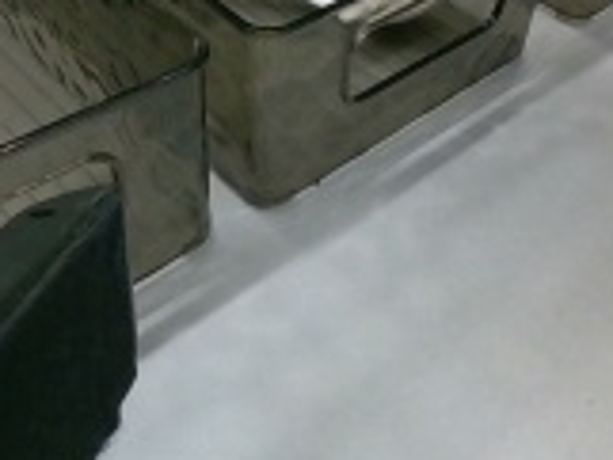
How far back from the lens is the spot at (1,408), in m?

Approximately 0.070 metres.

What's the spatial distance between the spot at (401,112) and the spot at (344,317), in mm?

It's about 88 millimetres.

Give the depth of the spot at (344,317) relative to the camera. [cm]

26.2 centimetres, roughly.

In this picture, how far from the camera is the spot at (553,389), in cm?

I'd say 24.7 centimetres.

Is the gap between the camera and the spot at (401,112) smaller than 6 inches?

no

